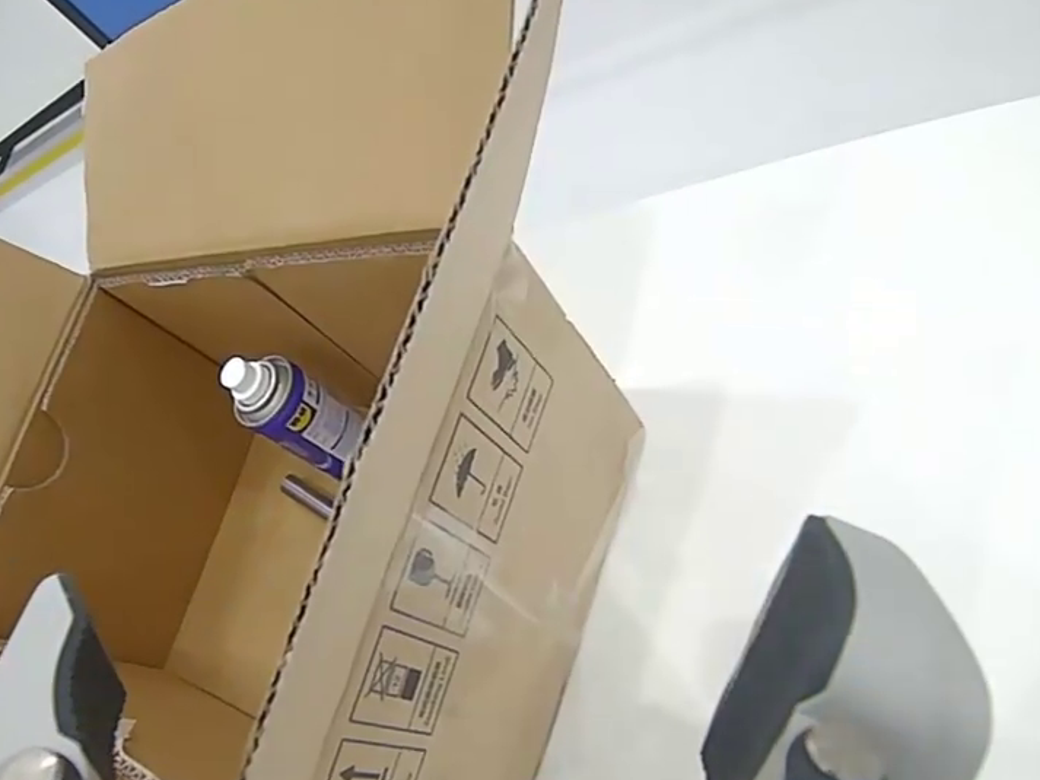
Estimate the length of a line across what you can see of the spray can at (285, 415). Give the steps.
True size ≈ 4.2 cm
Opposite edges: (271, 440), (309, 376)
Apparent size = √((309 − 271)² + (440 − 376)²) = 74 px
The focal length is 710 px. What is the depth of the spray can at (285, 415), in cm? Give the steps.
Distance = focal length × true size ÷ apparent size = 710 × 4.2 ÷ 74 = 40.3 cm
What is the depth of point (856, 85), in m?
1.084
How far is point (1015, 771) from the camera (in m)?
0.244
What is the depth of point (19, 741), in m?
0.082
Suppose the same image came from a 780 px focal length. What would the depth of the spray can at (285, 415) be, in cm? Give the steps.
Distance = focal length × true size ÷ apparent size = 780 × 4.2 ÷ 74 = 44.3 cm
